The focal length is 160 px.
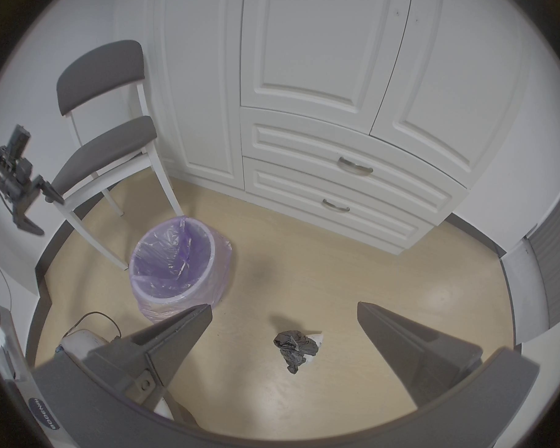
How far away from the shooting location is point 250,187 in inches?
27.58

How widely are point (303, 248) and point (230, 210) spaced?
39.0cm

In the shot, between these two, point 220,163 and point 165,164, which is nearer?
point 220,163

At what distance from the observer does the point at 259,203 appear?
765mm

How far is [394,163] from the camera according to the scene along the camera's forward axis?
39.0 cm

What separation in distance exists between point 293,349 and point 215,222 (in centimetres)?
59.0

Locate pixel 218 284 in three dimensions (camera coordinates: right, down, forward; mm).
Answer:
(-156, 152, 372)

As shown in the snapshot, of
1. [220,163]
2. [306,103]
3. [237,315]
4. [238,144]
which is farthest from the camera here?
[220,163]

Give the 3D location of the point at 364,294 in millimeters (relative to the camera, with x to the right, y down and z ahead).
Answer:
(335, 276, 548)

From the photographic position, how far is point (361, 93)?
30.4 centimetres

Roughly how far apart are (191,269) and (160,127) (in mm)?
721

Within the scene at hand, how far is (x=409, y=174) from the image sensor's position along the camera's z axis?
0.390m

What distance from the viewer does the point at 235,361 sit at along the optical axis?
378 mm

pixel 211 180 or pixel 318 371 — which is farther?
pixel 211 180

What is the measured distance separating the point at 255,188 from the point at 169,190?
35.1 cm

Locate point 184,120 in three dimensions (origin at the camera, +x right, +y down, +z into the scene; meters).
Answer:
(-0.402, -0.435, 0.534)

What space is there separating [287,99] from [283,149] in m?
0.164

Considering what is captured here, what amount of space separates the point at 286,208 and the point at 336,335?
0.546 metres

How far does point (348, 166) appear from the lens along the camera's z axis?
1.507 ft

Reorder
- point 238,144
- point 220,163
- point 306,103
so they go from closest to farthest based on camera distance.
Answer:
1. point 306,103
2. point 238,144
3. point 220,163

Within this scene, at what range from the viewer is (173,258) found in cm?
38.4

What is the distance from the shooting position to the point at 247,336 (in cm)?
43.2

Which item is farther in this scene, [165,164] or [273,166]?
[165,164]
